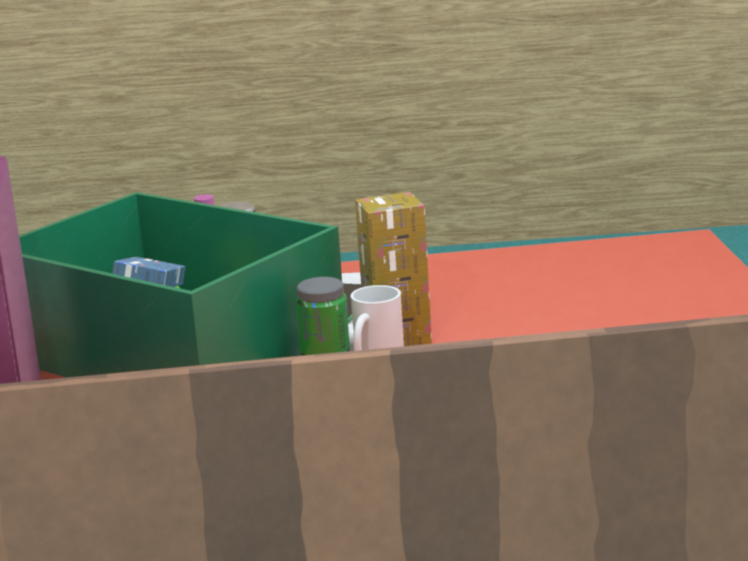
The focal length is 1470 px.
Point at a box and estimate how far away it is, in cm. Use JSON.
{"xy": [150, 271], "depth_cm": 206.0}
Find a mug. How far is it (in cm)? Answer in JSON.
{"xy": [377, 318], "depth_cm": 195.0}
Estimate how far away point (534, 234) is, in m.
4.72
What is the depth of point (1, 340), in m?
1.67
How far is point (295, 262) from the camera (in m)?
1.99
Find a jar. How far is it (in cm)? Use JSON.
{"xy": [322, 316], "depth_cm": 193.7}
